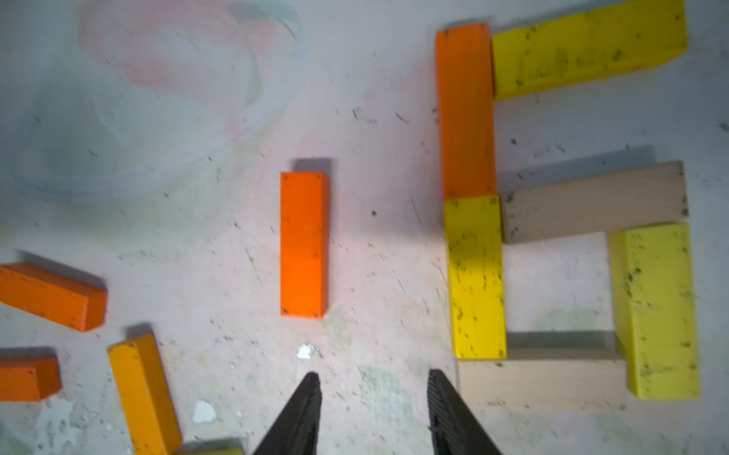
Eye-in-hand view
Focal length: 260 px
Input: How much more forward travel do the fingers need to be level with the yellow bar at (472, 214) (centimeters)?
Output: ~7.6 centimeters.
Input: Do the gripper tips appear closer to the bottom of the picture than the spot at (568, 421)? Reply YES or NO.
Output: NO.
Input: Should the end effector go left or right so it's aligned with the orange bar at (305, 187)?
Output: Left.
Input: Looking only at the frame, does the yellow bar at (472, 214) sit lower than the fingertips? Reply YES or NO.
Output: NO.
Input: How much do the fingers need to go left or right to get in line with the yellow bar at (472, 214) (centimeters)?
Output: 5.9 centimeters to the right.
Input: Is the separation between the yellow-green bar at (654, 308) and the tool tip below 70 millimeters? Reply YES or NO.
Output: NO.
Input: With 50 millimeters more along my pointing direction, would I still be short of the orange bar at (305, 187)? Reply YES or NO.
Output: YES.
